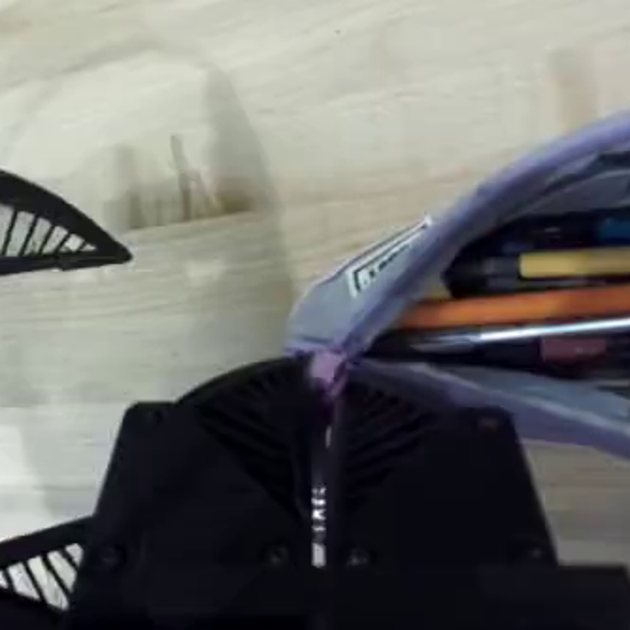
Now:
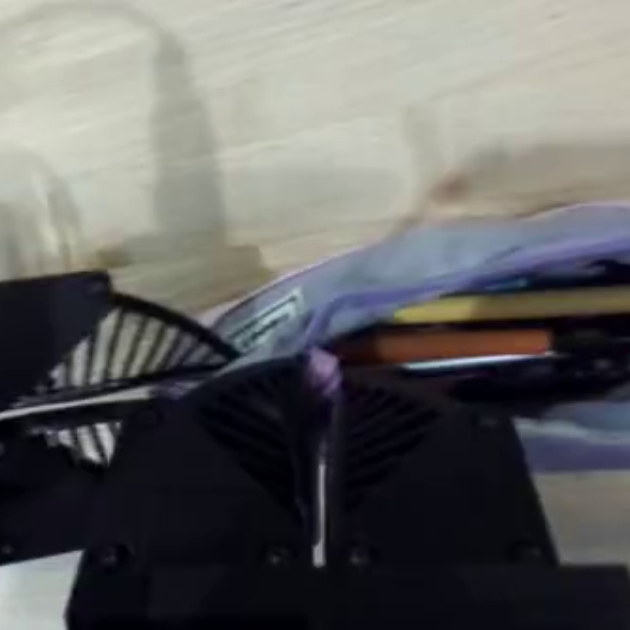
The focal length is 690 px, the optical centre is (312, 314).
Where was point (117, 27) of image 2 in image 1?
out of view
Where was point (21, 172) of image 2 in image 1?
[146, 114]
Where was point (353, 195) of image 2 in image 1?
[491, 142]
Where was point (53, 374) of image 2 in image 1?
moved
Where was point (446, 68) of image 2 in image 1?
[604, 9]
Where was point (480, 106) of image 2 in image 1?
out of view
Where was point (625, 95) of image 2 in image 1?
out of view
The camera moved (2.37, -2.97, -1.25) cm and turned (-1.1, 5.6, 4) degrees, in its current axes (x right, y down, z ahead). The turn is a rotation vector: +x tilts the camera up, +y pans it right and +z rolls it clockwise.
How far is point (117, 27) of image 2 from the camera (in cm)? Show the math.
Same point in image 1: out of view, so can't triangulate
Depth by eye ≈ 34.1 cm
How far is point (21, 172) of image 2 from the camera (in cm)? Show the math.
Same point in image 1: (146, 114)
Lens distortion: small
With the camera's turn undone = (146, 114) rotated by (1.1, -5.6, -4) degrees = (57, 108)
Shift in y = 108 − 172 = -64 px
Pixels from centre = 108 − 314 = -206 px
Depth = (focal length × move down − pixels from centre × move ahead) ÷ shift = (690 × (-2.97) − (-206) × (-1.25)) ÷ (-64) = (-2049.3 − 257.5) ÷ (-64) = -2306.8 ÷ (-64) = 36.0 cm
